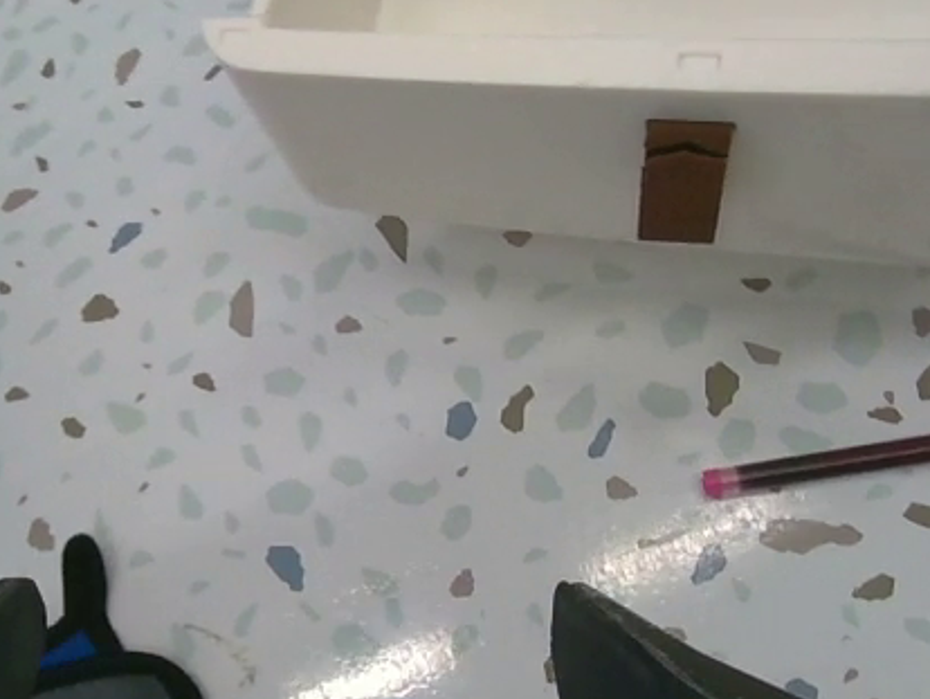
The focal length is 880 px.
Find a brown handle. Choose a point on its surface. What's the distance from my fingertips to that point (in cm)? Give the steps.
Where the fingertips would meet: at (293, 597), depth ≈ 14.8 cm
Brown handle: at (684, 153), depth ≈ 21.1 cm
Ahead = object depth - fingertip depth = 21.1 - 14.8 = 6.3 cm
Right of the fingertips ≈ 9.1 cm
Down from the fingertips ≈ -9.7 cm
Distance = √(ahead² + right² + down²) = √(6.3² + 9.1² + (-9.7)²) = 14.7 cm
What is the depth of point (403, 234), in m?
0.38
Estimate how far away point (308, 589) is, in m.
0.34
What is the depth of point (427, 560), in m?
0.33
